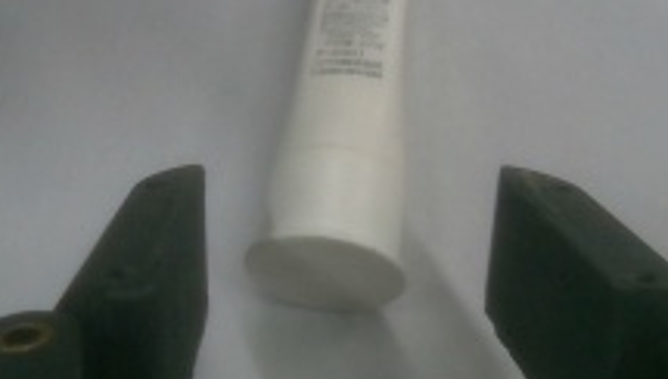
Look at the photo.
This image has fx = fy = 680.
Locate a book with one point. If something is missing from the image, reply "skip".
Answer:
skip
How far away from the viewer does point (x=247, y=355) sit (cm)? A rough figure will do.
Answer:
It's 12 cm away.
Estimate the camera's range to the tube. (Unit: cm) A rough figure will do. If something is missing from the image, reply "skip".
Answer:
Somewhere near 12 cm.
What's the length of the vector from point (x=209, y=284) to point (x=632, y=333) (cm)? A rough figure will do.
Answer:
Around 8 cm.
